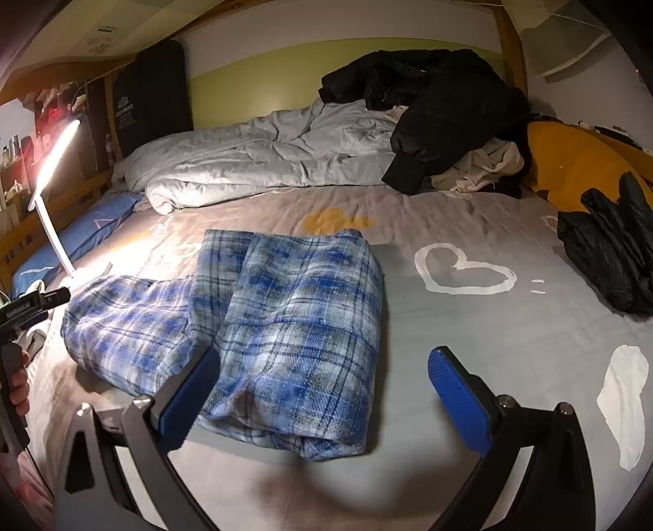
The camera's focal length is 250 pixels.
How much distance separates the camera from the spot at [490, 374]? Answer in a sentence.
The estimated depth of the spot at [490, 374] from the camera is 0.152m.
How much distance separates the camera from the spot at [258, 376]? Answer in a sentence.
The estimated depth of the spot at [258, 376] from the camera is 0.132m.
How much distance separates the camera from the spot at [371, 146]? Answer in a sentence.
The estimated depth of the spot at [371, 146] from the camera is 0.611m.
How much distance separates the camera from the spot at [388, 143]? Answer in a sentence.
The estimated depth of the spot at [388, 143] from the camera is 0.596m.
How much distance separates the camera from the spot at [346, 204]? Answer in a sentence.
The estimated depth of the spot at [346, 204] from the camera is 0.499m.
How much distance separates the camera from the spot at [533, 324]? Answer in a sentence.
The estimated depth of the spot at [533, 324] from the camera is 0.176m.
